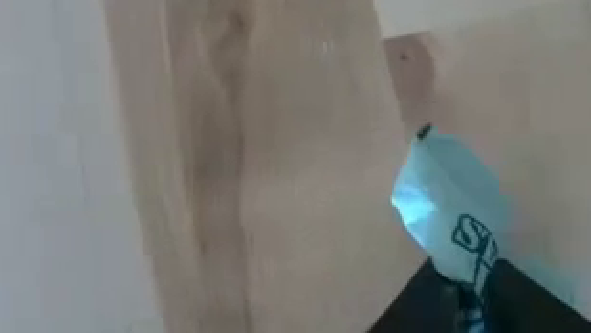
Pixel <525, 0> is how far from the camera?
around 12.0cm

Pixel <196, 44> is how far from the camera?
around 13.4cm

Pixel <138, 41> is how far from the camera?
around 13.8cm

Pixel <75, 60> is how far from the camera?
around 14.0cm

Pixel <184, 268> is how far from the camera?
around 12.2cm

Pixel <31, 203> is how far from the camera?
around 13.3cm

